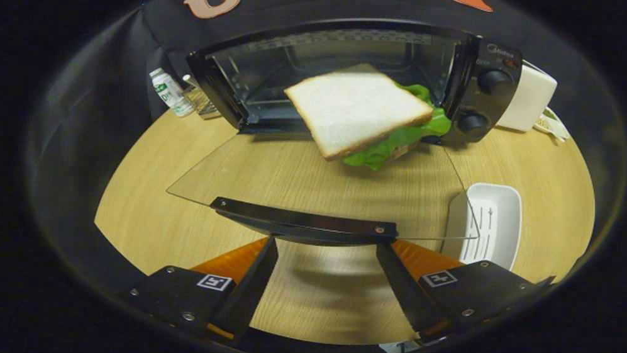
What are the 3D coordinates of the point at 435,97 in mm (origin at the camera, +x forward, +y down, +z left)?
(183, -100, -134)

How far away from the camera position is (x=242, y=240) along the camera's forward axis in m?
0.235

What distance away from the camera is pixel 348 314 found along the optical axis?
0.528 ft

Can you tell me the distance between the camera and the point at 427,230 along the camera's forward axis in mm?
186

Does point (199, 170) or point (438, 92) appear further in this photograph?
point (199, 170)

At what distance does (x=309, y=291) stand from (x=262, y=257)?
0.356 ft

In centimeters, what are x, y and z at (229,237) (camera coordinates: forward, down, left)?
(24.0, 9.0, 10.8)

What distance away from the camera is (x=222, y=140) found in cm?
36.1

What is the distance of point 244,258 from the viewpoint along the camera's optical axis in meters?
0.112

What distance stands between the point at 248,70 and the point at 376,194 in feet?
0.863

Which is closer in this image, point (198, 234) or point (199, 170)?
point (198, 234)

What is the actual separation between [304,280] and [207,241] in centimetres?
14.5

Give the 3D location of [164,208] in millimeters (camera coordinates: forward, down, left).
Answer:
(295, 68, 268)

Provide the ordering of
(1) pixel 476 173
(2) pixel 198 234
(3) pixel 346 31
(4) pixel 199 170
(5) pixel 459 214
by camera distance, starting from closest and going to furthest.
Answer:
1. (3) pixel 346 31
2. (5) pixel 459 214
3. (1) pixel 476 173
4. (2) pixel 198 234
5. (4) pixel 199 170

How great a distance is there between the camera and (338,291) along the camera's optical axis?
0.586 ft

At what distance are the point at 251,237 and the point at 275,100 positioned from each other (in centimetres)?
24.7

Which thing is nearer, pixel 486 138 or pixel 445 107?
pixel 445 107

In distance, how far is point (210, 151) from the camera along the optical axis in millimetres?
352

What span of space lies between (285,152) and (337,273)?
19.8 cm

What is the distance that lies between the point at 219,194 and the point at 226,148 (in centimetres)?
10.7

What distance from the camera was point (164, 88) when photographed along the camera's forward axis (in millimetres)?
384

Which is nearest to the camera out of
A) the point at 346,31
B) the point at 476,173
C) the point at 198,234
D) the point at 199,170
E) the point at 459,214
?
the point at 346,31

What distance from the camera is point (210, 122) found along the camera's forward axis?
1.372 ft
